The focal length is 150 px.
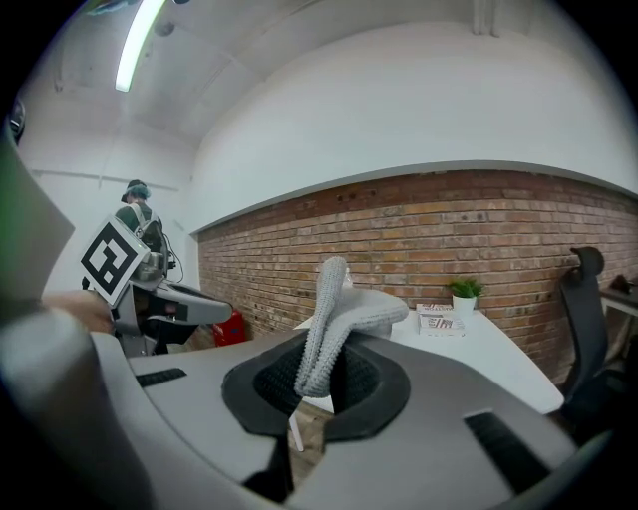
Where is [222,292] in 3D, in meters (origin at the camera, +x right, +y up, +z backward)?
(-1.165, -0.454, -1.577)

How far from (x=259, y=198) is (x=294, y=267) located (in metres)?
0.554

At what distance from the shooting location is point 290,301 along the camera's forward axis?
3.439 feet

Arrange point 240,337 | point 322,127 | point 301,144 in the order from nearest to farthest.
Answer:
point 322,127, point 301,144, point 240,337

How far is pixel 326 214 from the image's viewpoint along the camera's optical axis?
907 millimetres

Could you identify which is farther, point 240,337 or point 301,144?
point 240,337

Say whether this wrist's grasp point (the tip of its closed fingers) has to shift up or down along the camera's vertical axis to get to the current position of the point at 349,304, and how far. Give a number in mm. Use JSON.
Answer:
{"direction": "up", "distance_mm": 19}

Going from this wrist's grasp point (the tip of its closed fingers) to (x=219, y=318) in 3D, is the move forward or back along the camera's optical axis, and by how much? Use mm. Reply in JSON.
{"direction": "forward", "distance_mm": 63}

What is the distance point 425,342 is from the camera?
1.300ft

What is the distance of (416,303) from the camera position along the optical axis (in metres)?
0.660

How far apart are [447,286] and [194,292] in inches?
35.32

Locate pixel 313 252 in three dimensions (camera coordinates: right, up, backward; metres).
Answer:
(-0.047, 0.011, -0.951)

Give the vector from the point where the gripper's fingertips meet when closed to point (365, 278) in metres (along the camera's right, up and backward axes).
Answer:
(0.247, -0.078, -0.684)

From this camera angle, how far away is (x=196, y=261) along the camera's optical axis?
6.650 feet

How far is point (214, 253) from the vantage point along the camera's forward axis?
167.6 cm

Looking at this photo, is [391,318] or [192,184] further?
[192,184]

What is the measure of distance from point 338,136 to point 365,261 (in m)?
0.704

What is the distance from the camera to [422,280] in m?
0.650

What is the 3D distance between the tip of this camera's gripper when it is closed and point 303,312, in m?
0.958

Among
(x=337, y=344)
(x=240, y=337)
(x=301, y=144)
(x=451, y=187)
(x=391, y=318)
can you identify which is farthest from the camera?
(x=240, y=337)

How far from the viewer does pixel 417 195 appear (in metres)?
0.655

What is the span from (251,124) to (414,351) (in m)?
1.841

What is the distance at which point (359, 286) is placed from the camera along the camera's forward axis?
807mm

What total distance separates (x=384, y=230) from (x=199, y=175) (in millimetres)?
2611

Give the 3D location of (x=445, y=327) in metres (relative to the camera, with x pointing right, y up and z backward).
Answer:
(0.432, -0.255, -0.405)

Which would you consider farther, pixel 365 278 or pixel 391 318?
pixel 365 278

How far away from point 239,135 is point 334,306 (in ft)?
6.208
